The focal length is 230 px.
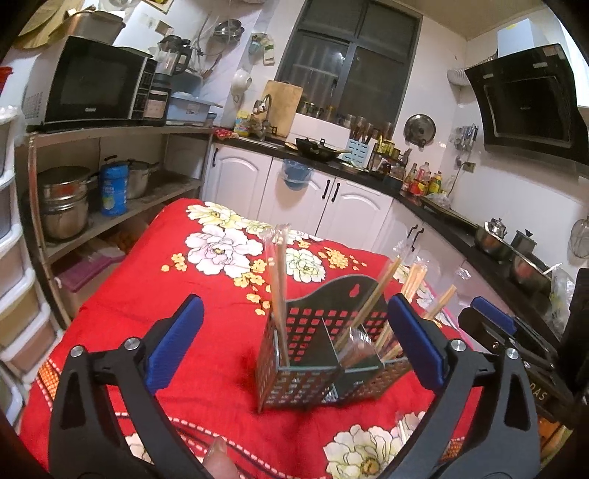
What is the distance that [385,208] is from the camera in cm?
139.6

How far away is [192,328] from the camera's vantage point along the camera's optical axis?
3.88 inches

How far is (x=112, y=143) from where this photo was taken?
0.846m

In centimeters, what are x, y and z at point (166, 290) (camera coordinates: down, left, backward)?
(8.8, 20.6, -31.7)

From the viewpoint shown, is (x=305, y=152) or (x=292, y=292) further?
(x=305, y=152)

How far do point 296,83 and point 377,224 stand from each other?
1457 millimetres

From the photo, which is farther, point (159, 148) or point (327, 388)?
point (159, 148)

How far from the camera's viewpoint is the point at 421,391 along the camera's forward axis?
25.4cm

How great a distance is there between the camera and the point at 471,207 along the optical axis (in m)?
1.222

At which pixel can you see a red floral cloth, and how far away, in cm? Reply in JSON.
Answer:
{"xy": [206, 287], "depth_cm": 35.8}

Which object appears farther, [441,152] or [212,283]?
[441,152]

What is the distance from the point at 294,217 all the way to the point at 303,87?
4.169 feet

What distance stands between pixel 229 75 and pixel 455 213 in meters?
1.791

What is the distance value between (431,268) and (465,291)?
0.789 ft

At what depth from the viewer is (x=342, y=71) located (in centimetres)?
163.8

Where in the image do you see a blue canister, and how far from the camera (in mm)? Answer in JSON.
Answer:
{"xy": [113, 189], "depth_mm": 641}

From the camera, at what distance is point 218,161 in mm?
1387

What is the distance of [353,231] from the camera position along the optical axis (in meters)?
1.481

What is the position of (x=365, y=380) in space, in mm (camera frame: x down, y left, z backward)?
(158, -78, -203)
